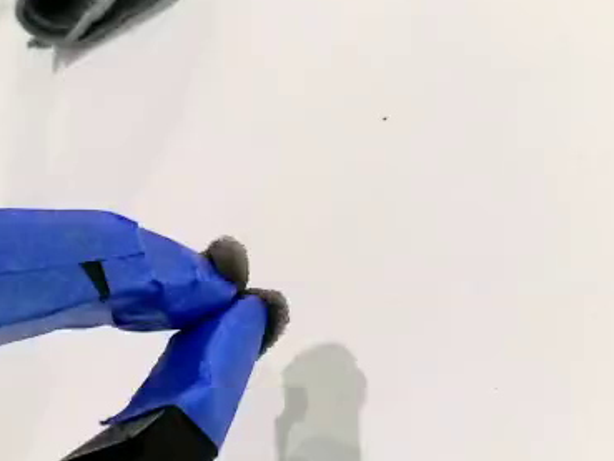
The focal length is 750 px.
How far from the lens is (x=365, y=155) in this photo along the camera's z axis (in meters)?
0.170

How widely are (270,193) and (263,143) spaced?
0.016 m

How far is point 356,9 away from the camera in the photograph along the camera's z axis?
0.189 metres

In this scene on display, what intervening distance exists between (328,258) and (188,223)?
2.13 inches

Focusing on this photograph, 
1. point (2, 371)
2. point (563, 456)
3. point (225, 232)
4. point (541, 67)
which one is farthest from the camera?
point (2, 371)

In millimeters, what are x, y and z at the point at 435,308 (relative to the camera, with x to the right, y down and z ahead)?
(25, 15, 145)

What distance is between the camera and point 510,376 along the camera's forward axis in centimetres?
13.0

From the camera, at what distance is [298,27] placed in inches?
7.98

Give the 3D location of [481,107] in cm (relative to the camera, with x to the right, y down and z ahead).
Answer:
(3.6, -2.5, 15.3)

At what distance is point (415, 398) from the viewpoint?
14.1cm

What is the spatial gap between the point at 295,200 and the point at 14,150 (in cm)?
16.4

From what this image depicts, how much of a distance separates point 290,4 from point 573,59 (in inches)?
3.59

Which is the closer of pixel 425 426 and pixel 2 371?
pixel 425 426

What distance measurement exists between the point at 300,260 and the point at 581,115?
6.9 centimetres

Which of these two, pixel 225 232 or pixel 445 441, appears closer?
pixel 445 441

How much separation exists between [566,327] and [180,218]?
0.117 m

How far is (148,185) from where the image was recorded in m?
0.226

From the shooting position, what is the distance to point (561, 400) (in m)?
0.123

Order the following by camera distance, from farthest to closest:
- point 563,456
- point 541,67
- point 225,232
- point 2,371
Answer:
point 2,371 → point 225,232 → point 541,67 → point 563,456

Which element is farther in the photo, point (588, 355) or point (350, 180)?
point (350, 180)

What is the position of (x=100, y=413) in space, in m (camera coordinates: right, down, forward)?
(-0.055, 0.049, 0.203)

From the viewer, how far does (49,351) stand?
231 mm

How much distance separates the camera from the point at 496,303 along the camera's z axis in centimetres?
13.6
